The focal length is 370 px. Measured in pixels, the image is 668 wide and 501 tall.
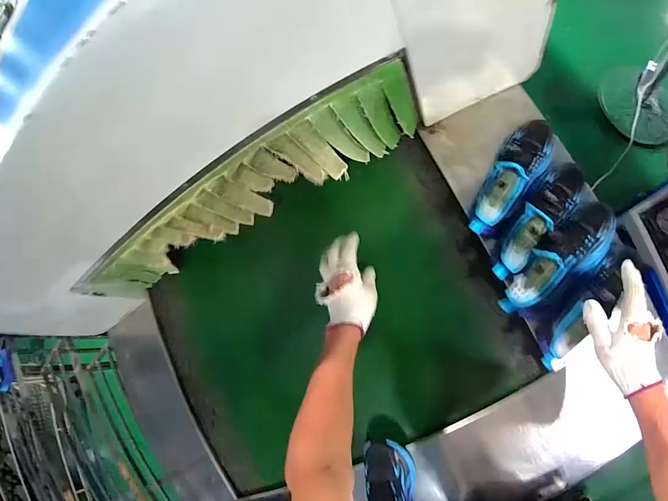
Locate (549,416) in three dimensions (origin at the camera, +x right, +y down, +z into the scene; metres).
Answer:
(0.546, 0.462, 0.796)

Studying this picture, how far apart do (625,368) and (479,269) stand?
1.123 feet

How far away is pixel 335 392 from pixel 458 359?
282 mm

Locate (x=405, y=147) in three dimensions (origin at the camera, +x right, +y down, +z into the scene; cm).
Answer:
(13.8, -20.5, 70.6)

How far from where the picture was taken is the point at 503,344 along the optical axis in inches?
23.73

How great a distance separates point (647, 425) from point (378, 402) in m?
0.513

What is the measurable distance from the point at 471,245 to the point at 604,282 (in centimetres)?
25.2

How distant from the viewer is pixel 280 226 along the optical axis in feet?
2.718

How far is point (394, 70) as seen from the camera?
50.5cm

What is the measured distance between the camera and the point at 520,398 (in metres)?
0.815

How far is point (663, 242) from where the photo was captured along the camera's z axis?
1.753 ft

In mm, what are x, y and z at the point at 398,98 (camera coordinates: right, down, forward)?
(100, -256, 582)

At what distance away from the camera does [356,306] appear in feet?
1.821

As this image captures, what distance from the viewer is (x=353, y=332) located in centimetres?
54.2

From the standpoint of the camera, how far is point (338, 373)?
47.2 centimetres

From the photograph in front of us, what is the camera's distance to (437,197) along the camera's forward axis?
677 millimetres
